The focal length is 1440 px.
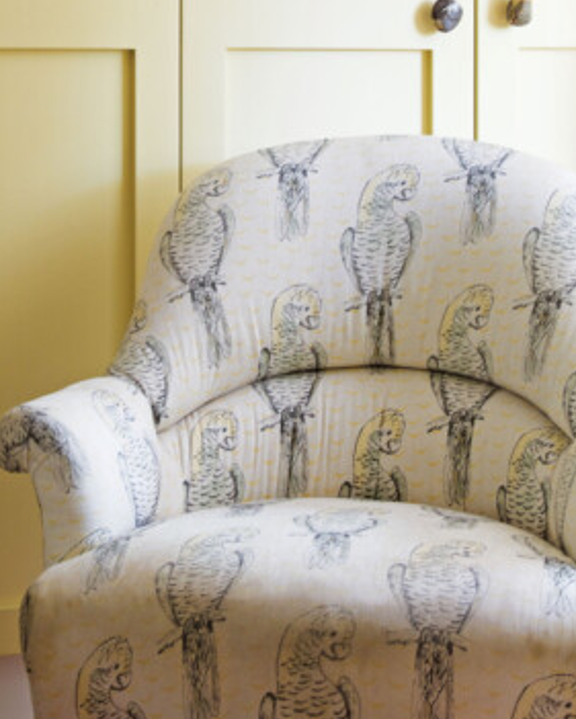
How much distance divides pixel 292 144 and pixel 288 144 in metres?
0.03

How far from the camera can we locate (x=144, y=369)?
1885 mm

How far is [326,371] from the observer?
199cm

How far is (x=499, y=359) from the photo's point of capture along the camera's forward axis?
191cm

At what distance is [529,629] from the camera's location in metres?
1.45

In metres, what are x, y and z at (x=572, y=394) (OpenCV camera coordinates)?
(0.34, 0.04, 1.79)

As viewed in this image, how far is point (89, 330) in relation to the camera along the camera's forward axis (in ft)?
7.24

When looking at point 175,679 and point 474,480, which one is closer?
point 175,679

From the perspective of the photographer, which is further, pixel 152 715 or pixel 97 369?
pixel 97 369

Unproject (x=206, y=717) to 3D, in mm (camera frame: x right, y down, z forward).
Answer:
(-85, 367, 1507)

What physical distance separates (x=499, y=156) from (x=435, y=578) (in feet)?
2.38

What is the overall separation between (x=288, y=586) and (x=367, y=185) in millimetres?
705

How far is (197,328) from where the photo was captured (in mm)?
1922

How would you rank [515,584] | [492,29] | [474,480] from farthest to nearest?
[492,29] → [474,480] → [515,584]

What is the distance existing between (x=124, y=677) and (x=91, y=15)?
1055 mm

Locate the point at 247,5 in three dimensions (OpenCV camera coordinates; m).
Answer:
(-0.06, -0.55, 2.20)

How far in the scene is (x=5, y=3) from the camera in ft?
6.88

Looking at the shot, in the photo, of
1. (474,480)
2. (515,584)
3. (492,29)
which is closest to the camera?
(515,584)

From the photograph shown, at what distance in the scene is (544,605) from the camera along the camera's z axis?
4.79 feet

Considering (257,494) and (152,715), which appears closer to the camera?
(152,715)

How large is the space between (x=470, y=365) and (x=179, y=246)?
42 centimetres

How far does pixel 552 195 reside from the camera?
76.0 inches

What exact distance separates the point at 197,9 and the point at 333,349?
0.59 meters
